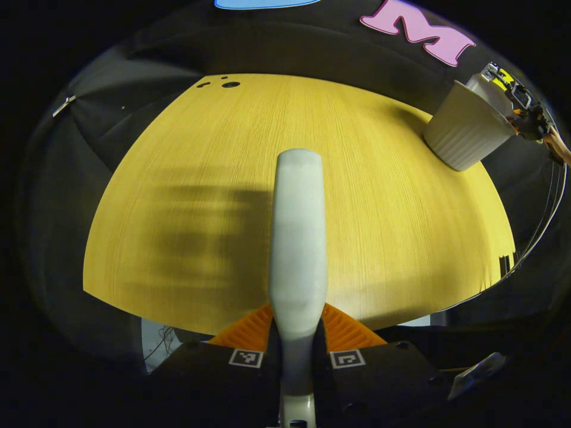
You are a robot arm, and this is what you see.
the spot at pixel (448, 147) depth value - 312 mm
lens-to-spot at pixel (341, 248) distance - 242 mm
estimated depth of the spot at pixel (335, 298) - 212 mm
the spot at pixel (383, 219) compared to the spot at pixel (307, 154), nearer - the spot at pixel (307, 154)
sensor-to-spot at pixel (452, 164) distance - 340 mm
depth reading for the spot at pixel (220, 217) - 244 mm
